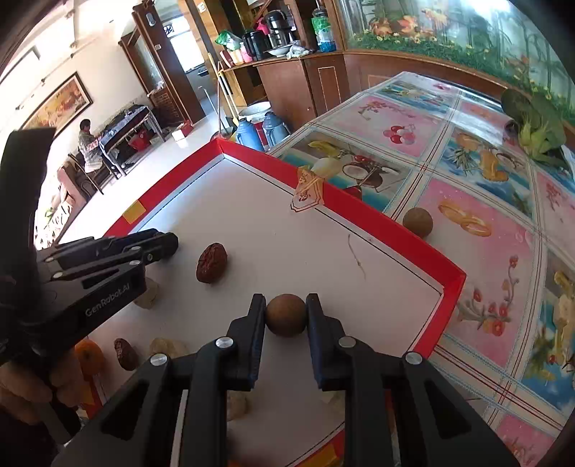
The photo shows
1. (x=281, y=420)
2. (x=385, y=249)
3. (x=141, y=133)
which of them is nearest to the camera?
(x=281, y=420)

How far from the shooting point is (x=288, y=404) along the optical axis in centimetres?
9.8

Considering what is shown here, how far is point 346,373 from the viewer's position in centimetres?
6.6

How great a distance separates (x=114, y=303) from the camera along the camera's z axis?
0.079 metres

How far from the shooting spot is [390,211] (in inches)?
6.40

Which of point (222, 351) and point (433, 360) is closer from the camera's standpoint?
point (222, 351)

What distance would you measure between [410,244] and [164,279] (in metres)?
0.184

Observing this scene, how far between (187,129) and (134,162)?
3.489 feet

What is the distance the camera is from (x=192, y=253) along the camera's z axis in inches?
6.74

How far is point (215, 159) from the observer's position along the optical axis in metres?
0.234

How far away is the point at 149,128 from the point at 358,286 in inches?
167.38

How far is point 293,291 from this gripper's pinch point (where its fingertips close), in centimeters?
1.1

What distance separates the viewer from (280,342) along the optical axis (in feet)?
0.393

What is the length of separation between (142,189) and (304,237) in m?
2.530

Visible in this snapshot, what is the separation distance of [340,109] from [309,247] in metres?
0.234

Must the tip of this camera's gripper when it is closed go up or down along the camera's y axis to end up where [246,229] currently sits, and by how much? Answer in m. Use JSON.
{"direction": "up", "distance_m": 0.047}

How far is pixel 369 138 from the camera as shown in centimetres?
22.3

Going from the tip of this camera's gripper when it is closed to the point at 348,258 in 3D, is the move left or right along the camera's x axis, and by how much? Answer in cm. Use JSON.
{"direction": "right", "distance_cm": 4.0}

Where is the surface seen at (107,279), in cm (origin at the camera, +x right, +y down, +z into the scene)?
(-8.3, 1.7, 7.8)

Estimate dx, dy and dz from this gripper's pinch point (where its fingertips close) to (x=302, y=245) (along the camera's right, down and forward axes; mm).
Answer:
(11, -35, 24)

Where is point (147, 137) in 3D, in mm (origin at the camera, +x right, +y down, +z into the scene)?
(-2388, -1820, 2969)

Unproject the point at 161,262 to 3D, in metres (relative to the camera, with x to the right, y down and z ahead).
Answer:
(-0.109, 0.017, 0.174)

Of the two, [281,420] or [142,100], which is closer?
[281,420]

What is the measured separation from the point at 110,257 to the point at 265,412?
128 mm

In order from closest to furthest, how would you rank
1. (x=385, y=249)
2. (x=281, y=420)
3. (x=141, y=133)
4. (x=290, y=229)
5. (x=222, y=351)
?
1. (x=222, y=351)
2. (x=281, y=420)
3. (x=385, y=249)
4. (x=290, y=229)
5. (x=141, y=133)

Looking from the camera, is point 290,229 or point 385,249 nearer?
point 385,249

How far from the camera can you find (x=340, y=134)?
0.764 feet
